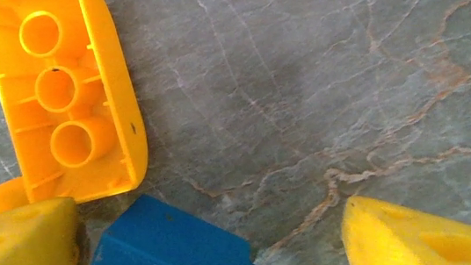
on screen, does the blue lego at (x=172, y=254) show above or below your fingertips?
below
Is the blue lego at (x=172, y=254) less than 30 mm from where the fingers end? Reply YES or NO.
YES
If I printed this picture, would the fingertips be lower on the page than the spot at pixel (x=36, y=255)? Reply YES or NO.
NO
